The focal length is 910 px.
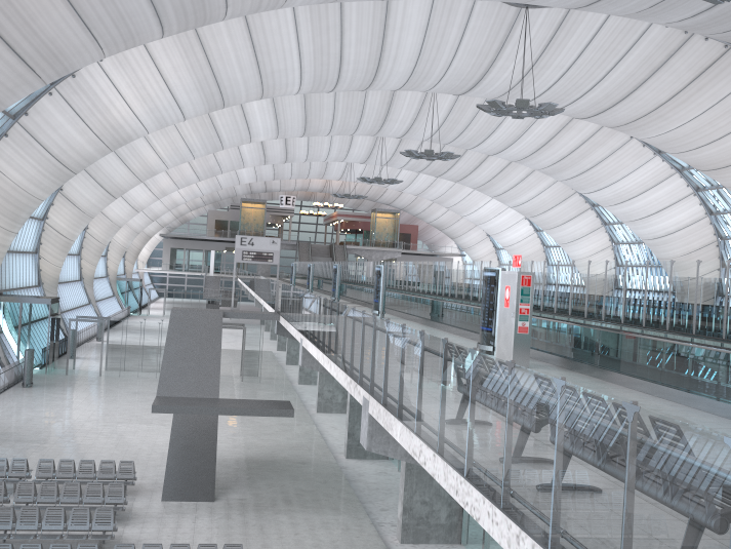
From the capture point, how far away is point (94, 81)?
41209mm

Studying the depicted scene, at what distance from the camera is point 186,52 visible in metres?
41.7

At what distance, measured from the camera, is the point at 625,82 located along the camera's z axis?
4650 cm

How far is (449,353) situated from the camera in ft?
26.7

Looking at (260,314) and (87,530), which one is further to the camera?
(260,314)

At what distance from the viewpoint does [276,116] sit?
62.3m

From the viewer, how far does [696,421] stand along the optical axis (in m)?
11.4

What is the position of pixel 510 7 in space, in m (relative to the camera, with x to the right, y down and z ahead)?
(6.70, -12.34, 41.90)

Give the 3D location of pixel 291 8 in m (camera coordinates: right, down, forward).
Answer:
(-3.29, -11.86, 40.78)

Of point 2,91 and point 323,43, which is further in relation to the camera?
point 323,43

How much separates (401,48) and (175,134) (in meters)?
22.1

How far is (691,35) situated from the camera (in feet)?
141

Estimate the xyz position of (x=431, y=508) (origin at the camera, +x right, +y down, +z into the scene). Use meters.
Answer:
(1.65, 5.85, 22.70)

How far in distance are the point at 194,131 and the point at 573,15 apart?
28.7 metres

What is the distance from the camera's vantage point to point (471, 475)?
7.24 meters

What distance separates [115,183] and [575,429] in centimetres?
6071

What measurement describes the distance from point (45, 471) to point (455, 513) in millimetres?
11338

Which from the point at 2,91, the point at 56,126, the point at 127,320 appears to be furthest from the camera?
the point at 127,320

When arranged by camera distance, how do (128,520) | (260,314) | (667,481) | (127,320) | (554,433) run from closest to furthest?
1. (667,481)
2. (554,433)
3. (128,520)
4. (260,314)
5. (127,320)

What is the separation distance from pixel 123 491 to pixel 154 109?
2568cm

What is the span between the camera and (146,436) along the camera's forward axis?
33.9m

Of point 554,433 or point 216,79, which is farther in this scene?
point 216,79

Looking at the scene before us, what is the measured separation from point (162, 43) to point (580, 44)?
19.9 meters
